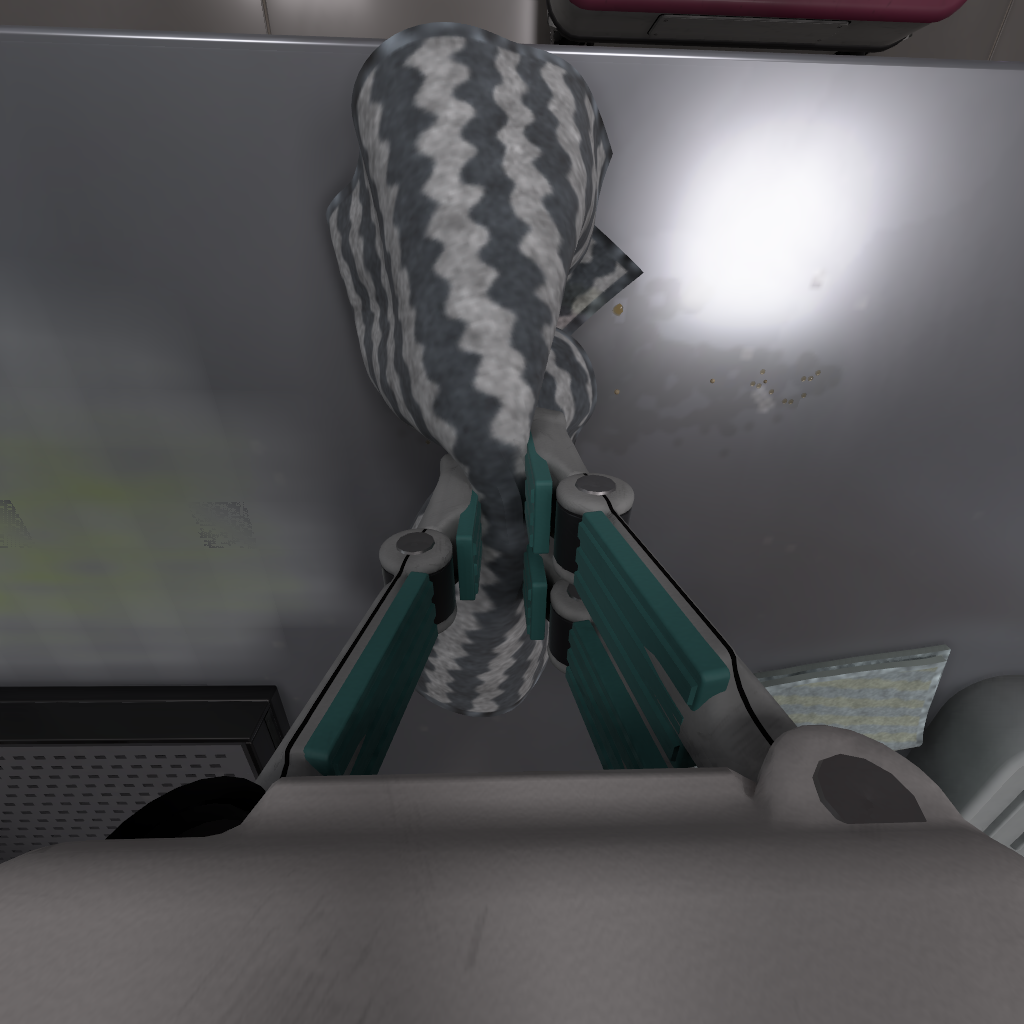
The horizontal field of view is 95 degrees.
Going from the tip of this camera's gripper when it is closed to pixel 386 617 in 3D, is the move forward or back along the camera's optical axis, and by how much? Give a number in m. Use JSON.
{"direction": "back", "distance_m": 0.053}

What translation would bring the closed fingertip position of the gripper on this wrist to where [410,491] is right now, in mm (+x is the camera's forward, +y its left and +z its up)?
(87, 45, 7)

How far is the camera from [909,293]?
18.1 cm

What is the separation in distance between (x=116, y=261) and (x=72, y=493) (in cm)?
11.0

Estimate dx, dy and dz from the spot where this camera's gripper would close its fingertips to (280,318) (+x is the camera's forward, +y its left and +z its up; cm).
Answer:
(5.0, 8.7, 7.3)

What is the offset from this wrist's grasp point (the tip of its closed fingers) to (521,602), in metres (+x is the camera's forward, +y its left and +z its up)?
(0.005, -0.005, -0.029)

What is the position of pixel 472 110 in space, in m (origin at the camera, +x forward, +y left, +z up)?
(0.105, 0.009, 0.091)

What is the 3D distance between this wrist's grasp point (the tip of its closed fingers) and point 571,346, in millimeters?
62

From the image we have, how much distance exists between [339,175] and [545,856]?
0.197m

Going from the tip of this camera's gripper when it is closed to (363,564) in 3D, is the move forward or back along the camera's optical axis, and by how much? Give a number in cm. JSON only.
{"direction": "forward", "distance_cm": 10.7}

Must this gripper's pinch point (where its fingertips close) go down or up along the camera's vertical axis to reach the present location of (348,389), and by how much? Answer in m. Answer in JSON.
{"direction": "up", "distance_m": 0.049}

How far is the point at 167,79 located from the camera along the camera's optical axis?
0.146m

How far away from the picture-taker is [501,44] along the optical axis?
0.367 ft

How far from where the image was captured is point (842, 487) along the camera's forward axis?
222mm

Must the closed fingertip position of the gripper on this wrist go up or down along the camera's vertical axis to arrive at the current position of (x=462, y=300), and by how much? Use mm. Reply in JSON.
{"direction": "up", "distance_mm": 44}

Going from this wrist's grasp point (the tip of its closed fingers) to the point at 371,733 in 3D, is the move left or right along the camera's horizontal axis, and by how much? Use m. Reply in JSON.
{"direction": "left", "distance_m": 0.018}

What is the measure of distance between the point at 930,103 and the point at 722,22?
0.697 metres

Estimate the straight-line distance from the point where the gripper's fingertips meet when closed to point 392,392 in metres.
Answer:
0.044

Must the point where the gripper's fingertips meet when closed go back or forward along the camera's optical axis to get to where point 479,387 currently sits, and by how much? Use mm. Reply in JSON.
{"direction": "back", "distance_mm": 28}

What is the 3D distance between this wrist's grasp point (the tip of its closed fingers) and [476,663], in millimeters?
56
